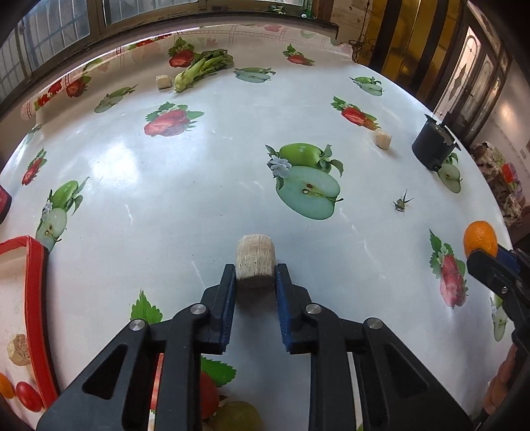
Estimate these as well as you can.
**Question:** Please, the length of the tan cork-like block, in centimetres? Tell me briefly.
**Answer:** 3.2 centimeters, roughly.

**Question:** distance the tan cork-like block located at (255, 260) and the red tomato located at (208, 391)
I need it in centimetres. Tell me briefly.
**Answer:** Straight line: 7.9 centimeters.

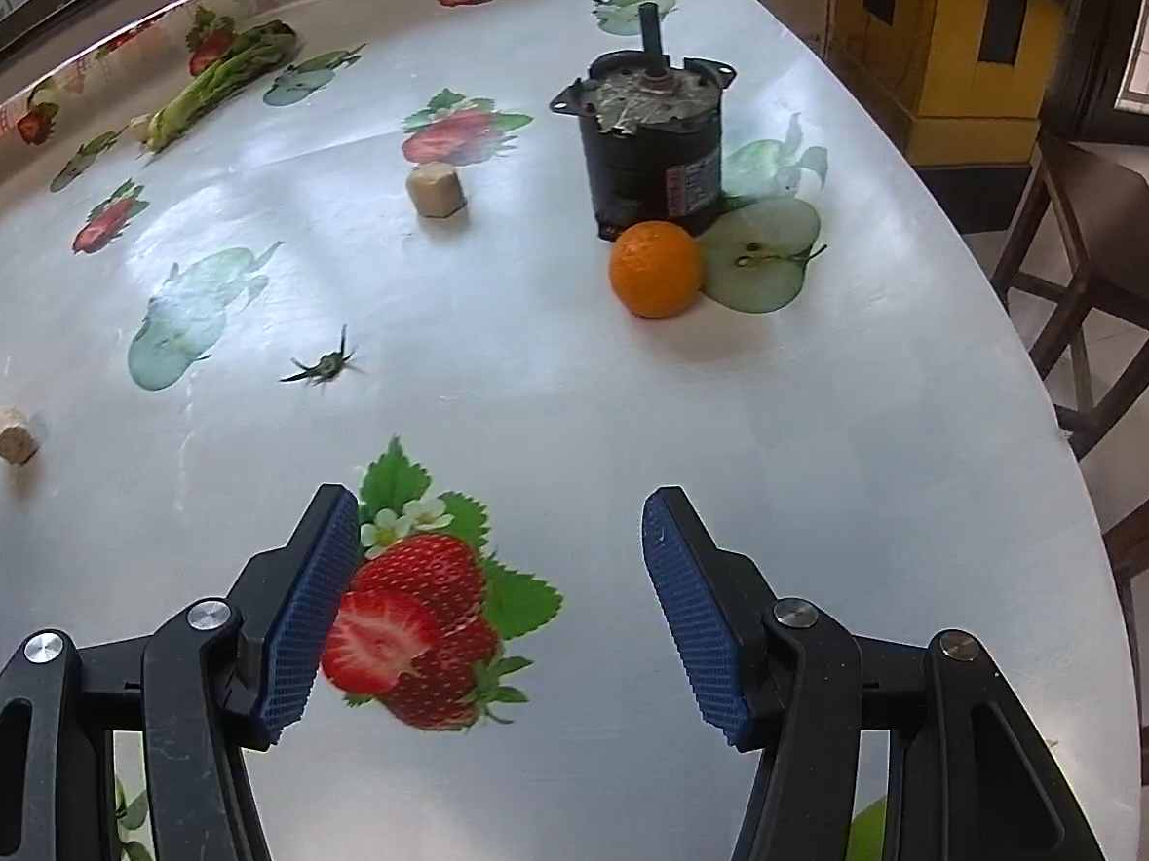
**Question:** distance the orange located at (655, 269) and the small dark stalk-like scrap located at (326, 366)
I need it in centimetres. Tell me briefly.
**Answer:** Straight line: 13.0 centimeters.

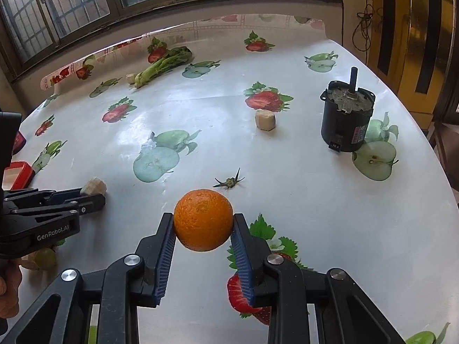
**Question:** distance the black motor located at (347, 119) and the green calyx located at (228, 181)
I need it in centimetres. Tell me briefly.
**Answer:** Straight line: 14.2 centimeters.

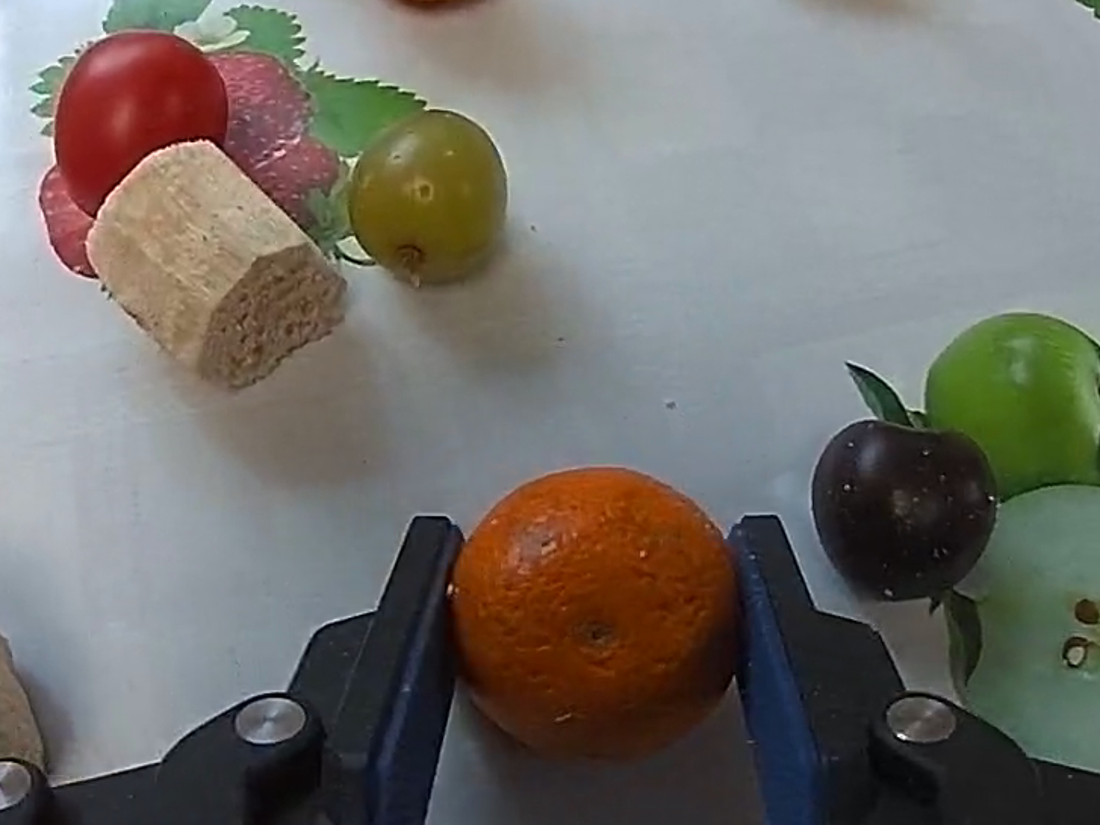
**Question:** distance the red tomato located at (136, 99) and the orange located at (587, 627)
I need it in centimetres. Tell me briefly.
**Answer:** Straight line: 10.8 centimeters.

